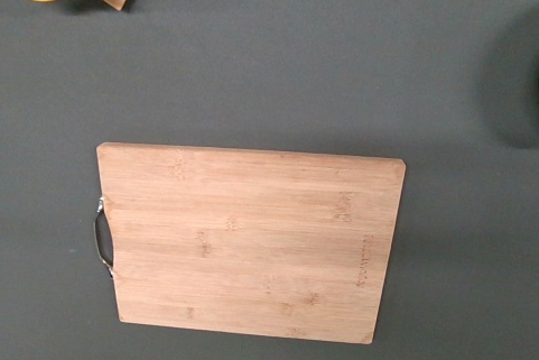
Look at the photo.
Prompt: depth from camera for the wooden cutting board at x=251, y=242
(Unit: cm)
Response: 50.2

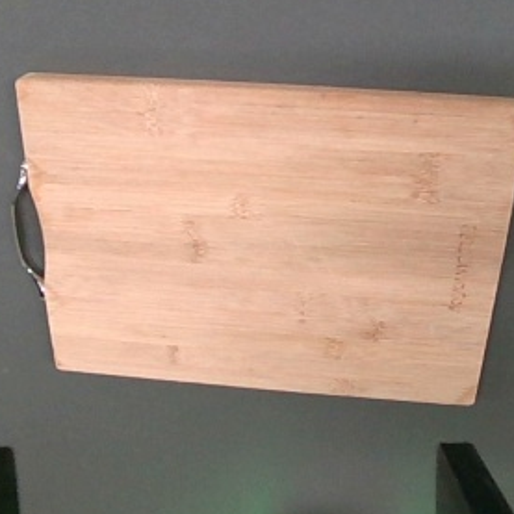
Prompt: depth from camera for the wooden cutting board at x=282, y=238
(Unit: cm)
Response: 49.9

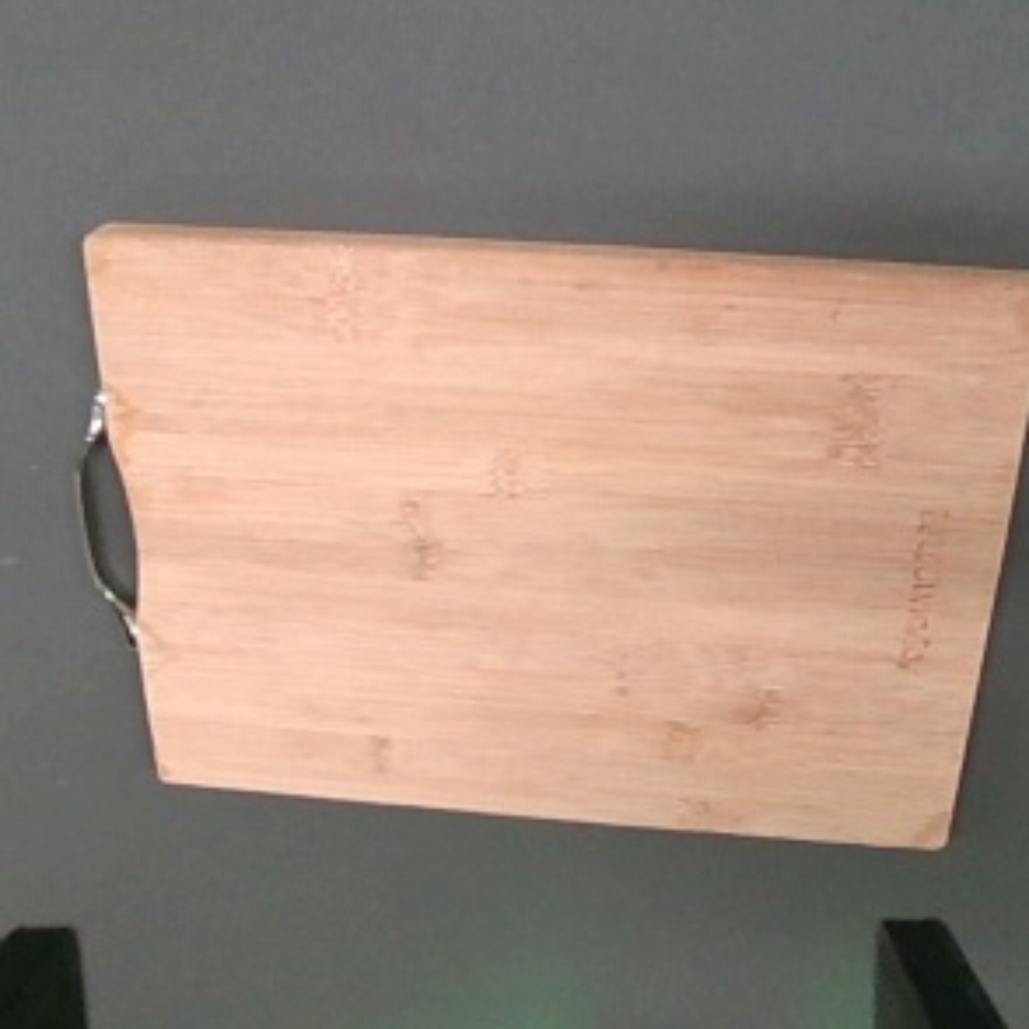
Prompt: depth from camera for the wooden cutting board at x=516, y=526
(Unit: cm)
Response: 50.3

